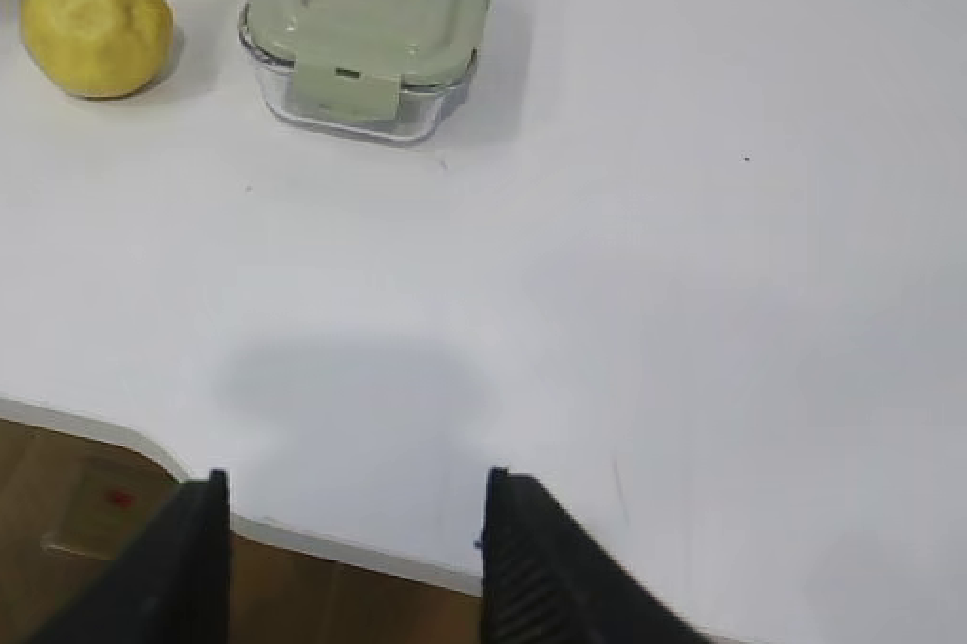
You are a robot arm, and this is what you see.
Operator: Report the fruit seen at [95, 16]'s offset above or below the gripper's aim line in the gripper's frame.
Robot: Up 0.034 m.
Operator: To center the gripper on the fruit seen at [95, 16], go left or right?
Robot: left
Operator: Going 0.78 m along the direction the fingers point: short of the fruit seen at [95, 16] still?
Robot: No.
